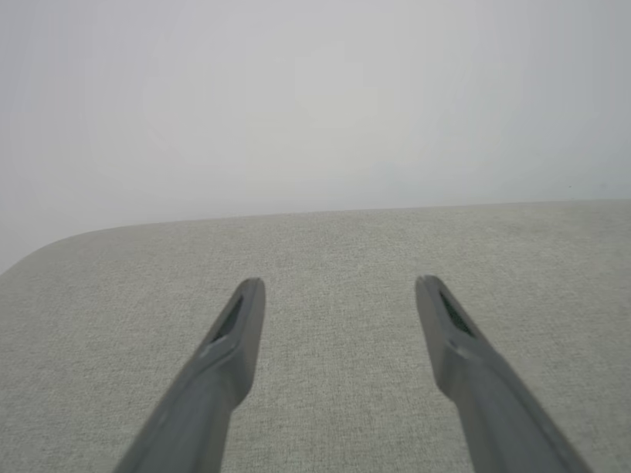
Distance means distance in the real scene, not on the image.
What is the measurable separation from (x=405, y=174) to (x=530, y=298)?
38.9 cm

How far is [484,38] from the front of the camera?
0.546 metres

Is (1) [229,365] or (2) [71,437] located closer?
(1) [229,365]

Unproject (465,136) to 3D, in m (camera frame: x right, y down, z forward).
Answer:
(0.253, -0.170, 0.621)

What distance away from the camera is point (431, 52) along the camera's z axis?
0.555 metres

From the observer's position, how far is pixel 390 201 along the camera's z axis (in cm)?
67.1

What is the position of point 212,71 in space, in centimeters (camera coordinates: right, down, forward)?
(-15.0, -24.2, 56.0)

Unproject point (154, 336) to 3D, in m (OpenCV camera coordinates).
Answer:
(-0.123, 0.077, 0.302)

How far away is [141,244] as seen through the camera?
0.446m

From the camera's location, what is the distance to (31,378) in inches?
11.13

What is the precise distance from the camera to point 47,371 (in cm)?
28.6

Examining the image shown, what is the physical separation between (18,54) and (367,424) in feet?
2.144

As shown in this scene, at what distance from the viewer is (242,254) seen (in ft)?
1.310

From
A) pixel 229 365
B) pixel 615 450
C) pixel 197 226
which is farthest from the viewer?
pixel 197 226

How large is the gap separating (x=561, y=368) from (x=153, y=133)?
60.6 centimetres

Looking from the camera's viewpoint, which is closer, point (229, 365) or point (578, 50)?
point (229, 365)

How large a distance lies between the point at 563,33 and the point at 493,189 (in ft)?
0.877

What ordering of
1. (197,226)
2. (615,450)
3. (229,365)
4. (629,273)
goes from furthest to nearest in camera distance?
(197,226), (629,273), (615,450), (229,365)

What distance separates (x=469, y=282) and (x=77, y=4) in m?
0.590

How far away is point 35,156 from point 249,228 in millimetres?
412

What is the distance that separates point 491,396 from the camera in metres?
0.062

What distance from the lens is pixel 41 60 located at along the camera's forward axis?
1.777 ft

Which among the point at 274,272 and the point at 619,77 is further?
the point at 619,77
